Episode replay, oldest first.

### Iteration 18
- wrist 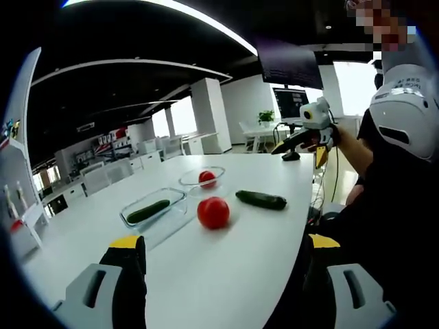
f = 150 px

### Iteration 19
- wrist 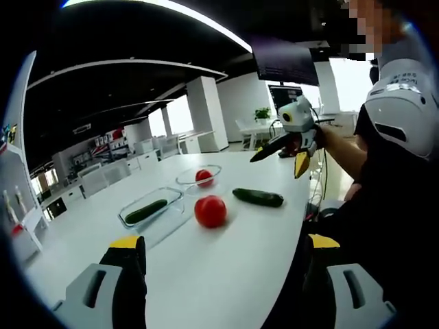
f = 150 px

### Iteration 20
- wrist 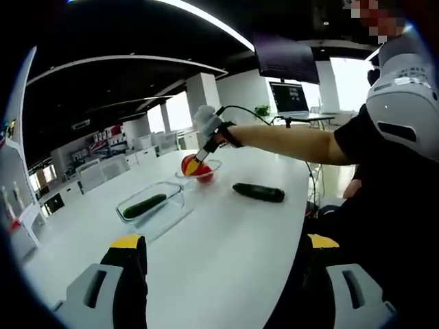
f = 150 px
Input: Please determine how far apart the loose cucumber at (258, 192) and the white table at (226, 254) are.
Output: about 0.180 m
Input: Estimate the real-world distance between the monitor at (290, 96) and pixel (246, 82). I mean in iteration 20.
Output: about 4.197 m
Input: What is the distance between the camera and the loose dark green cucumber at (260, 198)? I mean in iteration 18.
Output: about 0.359 m
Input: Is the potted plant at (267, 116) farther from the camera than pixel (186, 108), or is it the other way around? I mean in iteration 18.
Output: pixel (186, 108)
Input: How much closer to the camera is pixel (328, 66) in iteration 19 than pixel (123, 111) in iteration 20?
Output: 2.594 m
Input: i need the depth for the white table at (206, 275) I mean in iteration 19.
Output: about 0.196 m
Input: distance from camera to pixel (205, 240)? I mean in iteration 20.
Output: about 0.263 m
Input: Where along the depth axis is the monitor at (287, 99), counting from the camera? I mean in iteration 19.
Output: about 0.859 m
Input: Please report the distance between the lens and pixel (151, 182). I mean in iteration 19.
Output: about 0.733 m
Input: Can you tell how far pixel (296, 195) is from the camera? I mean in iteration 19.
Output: about 0.362 m
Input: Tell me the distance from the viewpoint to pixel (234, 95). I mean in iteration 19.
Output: about 4.704 m
